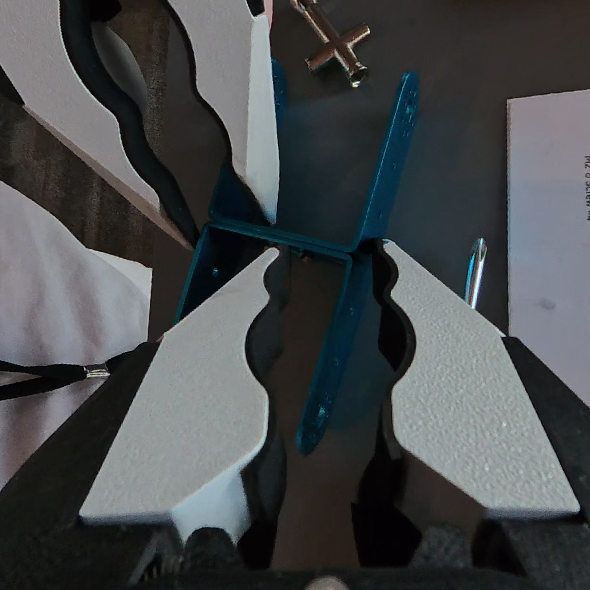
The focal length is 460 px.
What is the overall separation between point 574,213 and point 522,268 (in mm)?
23

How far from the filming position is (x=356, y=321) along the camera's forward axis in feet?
0.51

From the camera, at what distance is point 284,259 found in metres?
0.13

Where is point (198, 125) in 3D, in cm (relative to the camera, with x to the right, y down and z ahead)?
(-4.0, -7.3, 20.1)

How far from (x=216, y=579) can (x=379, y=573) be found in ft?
0.06

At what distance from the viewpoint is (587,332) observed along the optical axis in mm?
130

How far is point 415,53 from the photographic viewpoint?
0.541 ft

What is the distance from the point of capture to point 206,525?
0.07 m

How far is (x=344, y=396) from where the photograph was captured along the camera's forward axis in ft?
0.52

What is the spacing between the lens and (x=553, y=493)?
0.06 m

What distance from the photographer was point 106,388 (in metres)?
0.09

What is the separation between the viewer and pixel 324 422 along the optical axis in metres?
0.15

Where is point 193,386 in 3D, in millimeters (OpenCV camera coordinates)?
(-18, 16, 86)

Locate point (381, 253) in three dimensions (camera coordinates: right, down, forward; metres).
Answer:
(0.024, -0.011, 0.122)
